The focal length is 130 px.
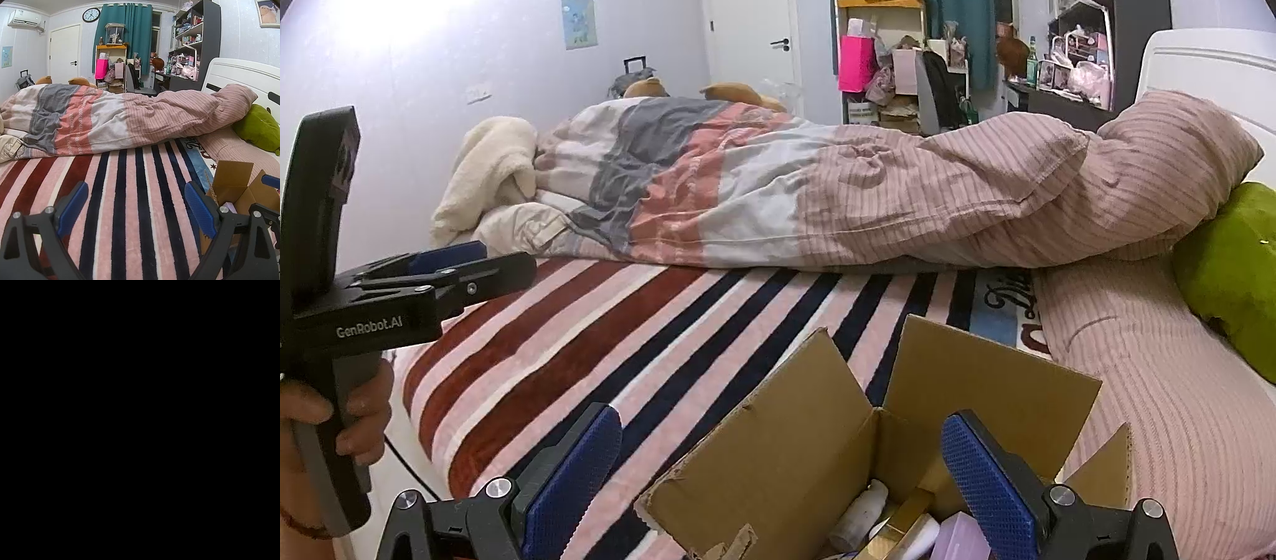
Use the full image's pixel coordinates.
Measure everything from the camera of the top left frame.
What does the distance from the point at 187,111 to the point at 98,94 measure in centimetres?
46.4

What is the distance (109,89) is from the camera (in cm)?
252.9

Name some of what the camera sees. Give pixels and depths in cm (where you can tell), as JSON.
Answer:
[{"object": "white headboard", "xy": [245, 77]}, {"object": "rolled duvet", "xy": [116, 116], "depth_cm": 53.4}, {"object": "green plush cushion", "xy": [260, 127]}]

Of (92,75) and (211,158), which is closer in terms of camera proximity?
(211,158)

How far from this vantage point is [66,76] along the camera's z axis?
2479 mm

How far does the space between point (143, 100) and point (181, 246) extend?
0.67 m

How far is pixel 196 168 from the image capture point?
0.49m

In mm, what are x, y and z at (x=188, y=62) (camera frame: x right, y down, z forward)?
(756, -1202, 1690)

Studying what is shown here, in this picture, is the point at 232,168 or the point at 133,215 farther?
the point at 133,215

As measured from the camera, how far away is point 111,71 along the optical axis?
226.2 cm

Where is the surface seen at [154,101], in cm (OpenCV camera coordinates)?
(7.4, -20.4, 67.8)

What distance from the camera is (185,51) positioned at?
1.72 meters

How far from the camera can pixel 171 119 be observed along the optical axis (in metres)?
0.53

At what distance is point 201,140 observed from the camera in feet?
2.05

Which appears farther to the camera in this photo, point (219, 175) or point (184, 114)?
point (184, 114)

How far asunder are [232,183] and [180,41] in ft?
7.87

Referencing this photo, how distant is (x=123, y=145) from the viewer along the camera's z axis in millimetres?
512

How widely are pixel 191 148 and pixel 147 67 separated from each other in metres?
2.43
